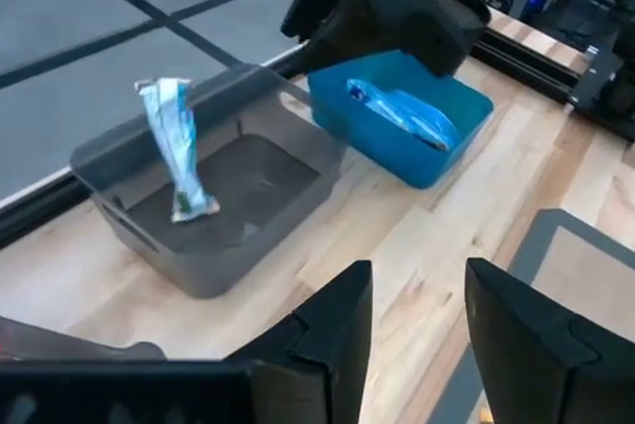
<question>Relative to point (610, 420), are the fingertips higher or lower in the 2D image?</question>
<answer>Higher.</answer>
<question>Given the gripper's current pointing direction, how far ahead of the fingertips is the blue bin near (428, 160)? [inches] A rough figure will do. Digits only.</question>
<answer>13</answer>
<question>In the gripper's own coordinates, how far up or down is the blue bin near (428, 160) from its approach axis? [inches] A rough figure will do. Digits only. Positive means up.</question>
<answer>-2</answer>
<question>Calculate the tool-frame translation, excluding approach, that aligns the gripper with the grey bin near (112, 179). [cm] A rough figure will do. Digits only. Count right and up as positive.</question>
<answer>[-23, -5]</answer>
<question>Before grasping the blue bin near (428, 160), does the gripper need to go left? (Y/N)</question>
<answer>N.</answer>
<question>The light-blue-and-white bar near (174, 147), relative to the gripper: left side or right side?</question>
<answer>left</answer>
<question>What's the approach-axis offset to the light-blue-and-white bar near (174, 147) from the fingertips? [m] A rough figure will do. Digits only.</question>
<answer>0.25</answer>
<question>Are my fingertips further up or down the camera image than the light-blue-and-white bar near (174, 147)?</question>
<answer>Down.</answer>
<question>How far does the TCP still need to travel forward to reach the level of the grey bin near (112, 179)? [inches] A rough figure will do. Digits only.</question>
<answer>9</answer>
